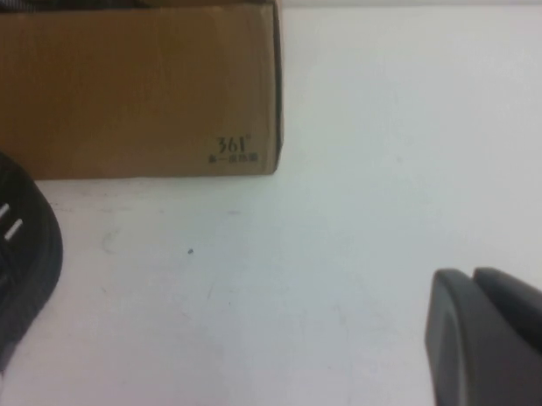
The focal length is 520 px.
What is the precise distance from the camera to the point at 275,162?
16.01 inches

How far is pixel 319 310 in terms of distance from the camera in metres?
0.30

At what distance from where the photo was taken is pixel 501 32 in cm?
64.7

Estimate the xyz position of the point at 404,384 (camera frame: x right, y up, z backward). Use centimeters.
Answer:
(6.7, -9.1, -26.6)

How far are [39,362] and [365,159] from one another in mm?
277

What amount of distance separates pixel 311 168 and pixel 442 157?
10.7 cm

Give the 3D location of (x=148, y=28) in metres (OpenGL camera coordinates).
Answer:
(-0.078, 0.111, -0.337)

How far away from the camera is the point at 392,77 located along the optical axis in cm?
55.2

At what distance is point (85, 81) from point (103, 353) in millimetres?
184

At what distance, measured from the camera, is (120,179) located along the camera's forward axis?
1.349 ft

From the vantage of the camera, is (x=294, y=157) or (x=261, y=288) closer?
(x=261, y=288)

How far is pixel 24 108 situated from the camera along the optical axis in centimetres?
37.2

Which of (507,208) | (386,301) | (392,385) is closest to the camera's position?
(392,385)

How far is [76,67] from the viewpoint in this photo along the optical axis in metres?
0.35

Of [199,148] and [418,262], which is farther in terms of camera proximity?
[199,148]

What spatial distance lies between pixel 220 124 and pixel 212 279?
119 mm

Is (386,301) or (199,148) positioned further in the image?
(199,148)

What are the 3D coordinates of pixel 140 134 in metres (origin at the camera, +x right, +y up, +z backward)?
(-0.096, 0.050, -0.387)

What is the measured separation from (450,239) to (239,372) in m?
0.17

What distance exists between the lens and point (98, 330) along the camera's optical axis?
0.29 metres

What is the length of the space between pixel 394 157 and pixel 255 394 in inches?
9.53

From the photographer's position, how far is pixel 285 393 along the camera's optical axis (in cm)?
26.2

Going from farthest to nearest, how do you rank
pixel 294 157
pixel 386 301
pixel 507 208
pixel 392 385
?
1. pixel 294 157
2. pixel 507 208
3. pixel 386 301
4. pixel 392 385
